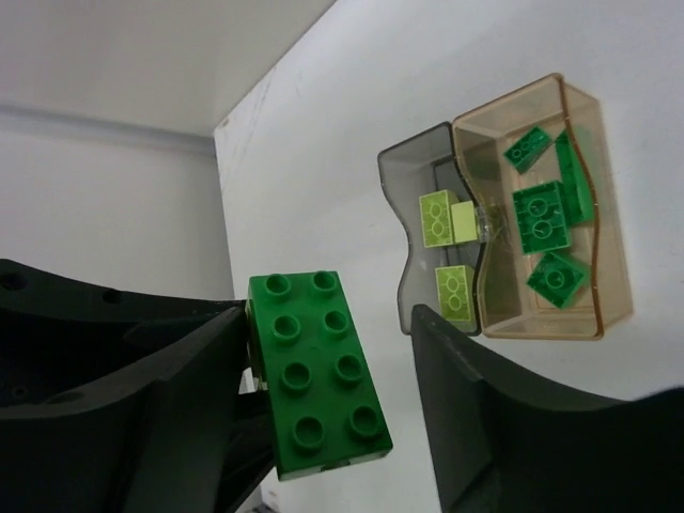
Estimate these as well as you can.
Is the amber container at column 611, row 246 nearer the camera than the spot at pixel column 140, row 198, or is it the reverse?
amber container at column 611, row 246
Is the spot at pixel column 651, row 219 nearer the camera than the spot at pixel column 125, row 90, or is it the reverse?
spot at pixel column 651, row 219
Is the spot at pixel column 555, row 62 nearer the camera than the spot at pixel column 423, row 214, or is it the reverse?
spot at pixel column 555, row 62
